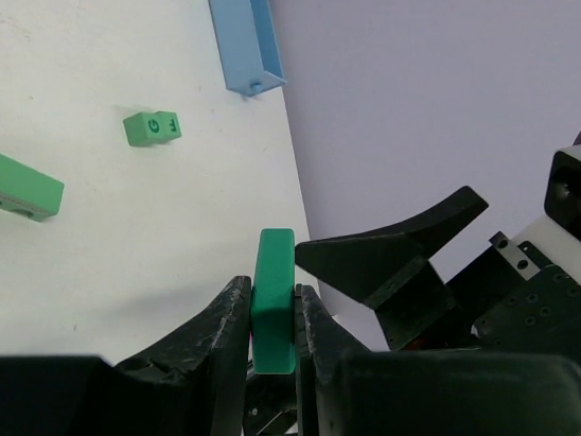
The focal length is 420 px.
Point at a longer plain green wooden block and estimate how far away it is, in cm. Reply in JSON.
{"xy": [14, 186], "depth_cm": 31.3}
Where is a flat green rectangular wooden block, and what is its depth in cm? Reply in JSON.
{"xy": [274, 297], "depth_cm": 14.7}
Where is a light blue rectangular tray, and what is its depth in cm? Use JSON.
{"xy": [245, 36], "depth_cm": 64.1}
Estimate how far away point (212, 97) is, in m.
0.630
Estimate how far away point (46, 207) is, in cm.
33.3
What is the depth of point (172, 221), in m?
0.506
